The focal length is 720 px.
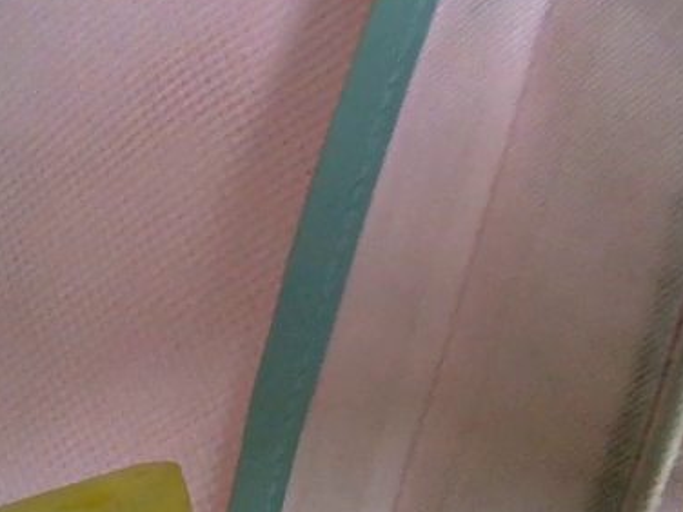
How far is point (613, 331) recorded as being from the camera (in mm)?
118

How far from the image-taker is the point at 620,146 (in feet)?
0.39

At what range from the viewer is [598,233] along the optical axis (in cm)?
11.8

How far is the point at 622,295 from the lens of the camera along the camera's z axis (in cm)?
11.8
